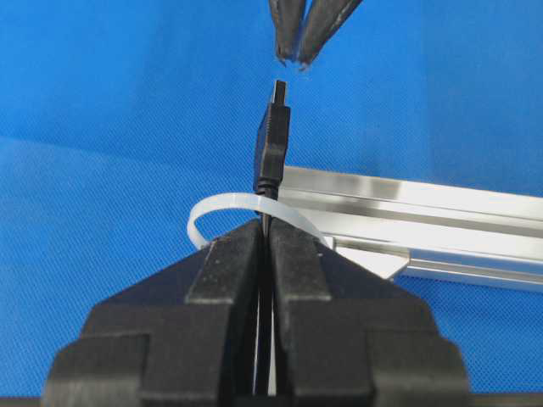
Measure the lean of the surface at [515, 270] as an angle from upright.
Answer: 8°
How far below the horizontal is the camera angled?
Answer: 60°
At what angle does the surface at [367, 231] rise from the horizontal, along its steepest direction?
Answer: 1°
